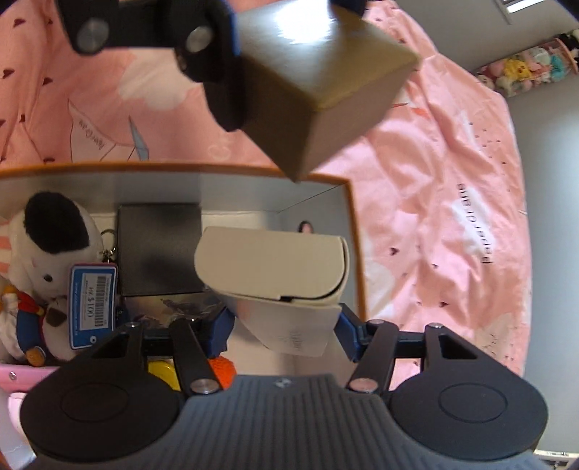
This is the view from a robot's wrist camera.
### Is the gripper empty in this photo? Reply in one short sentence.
No, it is holding a pale object.

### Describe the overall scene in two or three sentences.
A black gripper holds a pale, boxy object above an open bin containing a plush toy and other small items. Pink patterned fabric lies around the bin, and part of a brown, box-like mechanism hangs blurred near the top. More colourful soft toys can be seen in the upper right corner.

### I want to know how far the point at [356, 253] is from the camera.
20.9 cm

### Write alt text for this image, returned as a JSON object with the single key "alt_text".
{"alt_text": "A black gripper holding a pale object over an open bin of toys and small items, with pink patterned fabric around it."}

